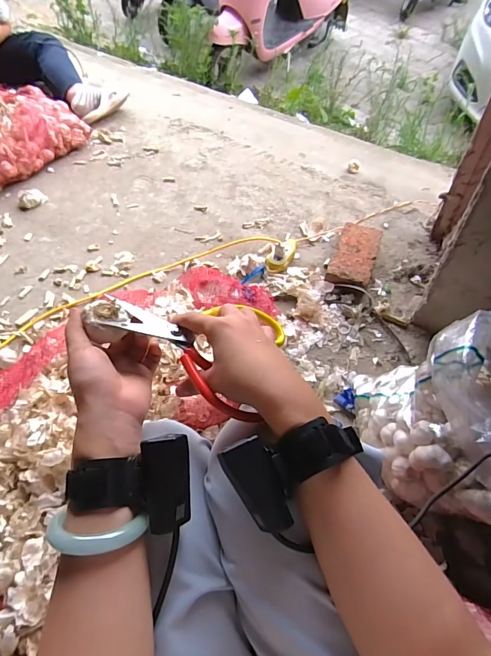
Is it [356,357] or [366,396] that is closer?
[366,396]

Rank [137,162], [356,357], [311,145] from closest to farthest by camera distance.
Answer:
[356,357], [137,162], [311,145]

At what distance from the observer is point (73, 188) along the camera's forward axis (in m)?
1.353

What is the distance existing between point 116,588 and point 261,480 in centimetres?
12.5

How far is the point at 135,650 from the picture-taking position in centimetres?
27.4

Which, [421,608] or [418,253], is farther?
[418,253]

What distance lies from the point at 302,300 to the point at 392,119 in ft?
5.079

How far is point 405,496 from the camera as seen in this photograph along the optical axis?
2.167ft

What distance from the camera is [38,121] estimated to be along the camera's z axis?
134.8 centimetres

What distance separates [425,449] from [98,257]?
959mm

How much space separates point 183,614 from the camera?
0.304 metres

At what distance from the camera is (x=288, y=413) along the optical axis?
0.308 meters

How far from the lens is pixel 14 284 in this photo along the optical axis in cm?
109.6

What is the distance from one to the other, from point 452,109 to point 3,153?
6.849ft

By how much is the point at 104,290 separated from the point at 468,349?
34.52 inches

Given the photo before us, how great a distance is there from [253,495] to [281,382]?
88mm

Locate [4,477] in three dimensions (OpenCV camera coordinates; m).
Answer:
(-0.427, 0.264, 0.704)

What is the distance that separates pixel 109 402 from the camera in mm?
326

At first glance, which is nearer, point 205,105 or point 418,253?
point 418,253

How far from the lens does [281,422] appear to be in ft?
1.016

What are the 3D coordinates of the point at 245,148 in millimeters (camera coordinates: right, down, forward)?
(1, -658, 1454)

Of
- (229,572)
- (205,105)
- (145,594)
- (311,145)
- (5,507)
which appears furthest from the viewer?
(205,105)

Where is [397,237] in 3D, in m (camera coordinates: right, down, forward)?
(0.443, -0.264, 1.158)
